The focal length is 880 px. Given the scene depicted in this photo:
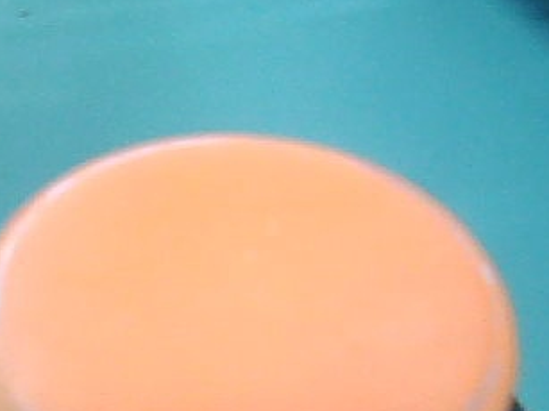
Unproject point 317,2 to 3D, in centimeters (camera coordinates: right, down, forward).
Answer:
(10.6, -50.6, 219.7)

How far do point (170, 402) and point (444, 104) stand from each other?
6.301 ft

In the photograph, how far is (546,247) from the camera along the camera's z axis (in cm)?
166.1

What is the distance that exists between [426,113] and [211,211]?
1.861 m

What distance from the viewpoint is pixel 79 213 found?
0.296 feet

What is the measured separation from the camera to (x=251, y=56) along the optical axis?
2015mm

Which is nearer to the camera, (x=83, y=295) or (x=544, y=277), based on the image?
(x=83, y=295)

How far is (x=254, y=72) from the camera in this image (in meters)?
1.969

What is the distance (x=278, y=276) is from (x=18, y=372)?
0.026m

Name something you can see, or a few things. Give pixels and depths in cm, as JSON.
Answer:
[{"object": "orange cylinder", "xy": [238, 331], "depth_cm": 8.1}]

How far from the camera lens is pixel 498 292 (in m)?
0.088

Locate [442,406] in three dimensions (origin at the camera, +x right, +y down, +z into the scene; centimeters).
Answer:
(1.4, 1.7, 7.8)

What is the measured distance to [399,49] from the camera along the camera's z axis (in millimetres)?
2080

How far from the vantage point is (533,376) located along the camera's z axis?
1.446 meters

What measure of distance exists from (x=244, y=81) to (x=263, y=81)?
4.4cm

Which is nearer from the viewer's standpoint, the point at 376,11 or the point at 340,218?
the point at 340,218

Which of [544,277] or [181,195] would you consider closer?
[181,195]

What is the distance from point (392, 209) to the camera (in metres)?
0.093
